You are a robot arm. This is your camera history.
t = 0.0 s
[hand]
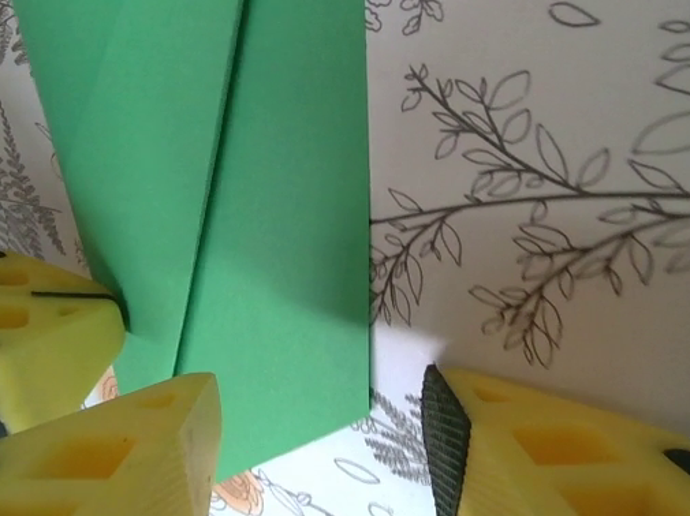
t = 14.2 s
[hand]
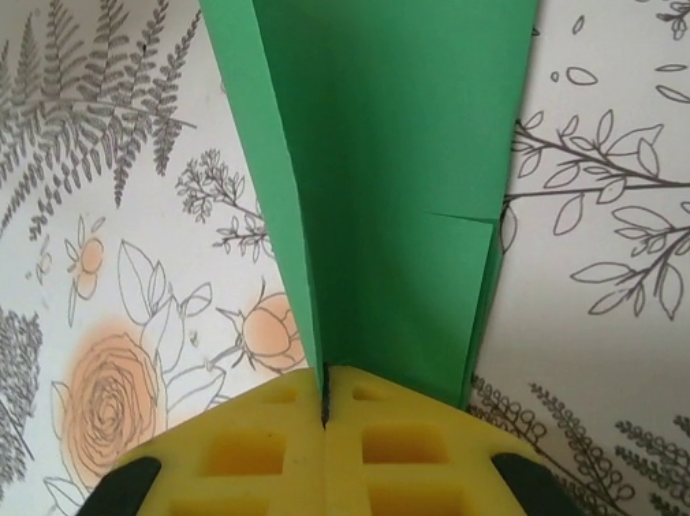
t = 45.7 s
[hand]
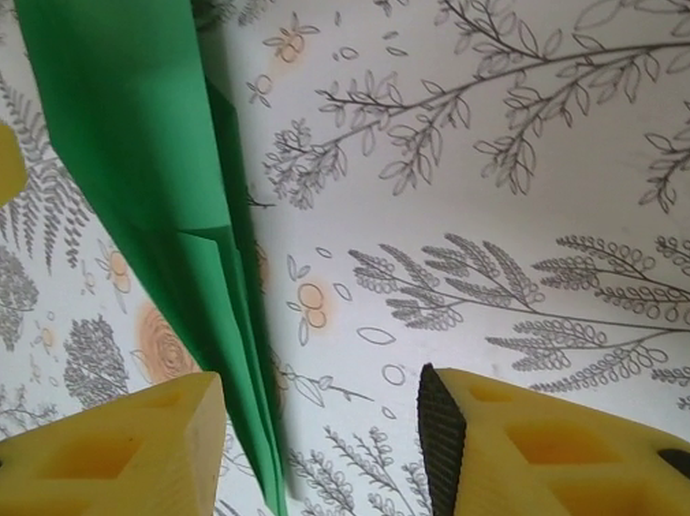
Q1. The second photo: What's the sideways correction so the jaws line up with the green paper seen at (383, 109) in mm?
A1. 12 to the right

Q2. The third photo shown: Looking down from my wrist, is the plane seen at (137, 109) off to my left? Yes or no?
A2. Yes.

